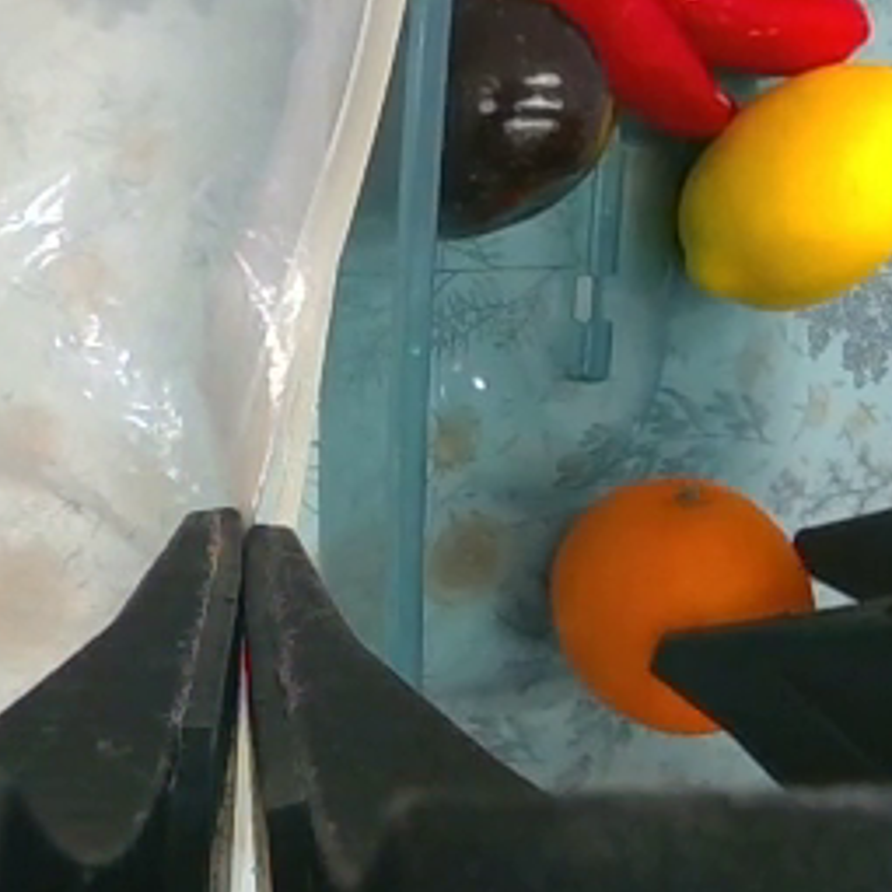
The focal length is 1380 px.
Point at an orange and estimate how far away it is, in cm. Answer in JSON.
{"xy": [666, 557], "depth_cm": 39.8}
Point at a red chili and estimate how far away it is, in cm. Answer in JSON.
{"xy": [750, 22], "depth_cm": 39.9}
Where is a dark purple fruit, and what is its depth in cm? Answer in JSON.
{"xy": [526, 92], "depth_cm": 32.3}
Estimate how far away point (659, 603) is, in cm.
39.5
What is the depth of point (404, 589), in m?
0.374
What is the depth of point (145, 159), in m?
0.338
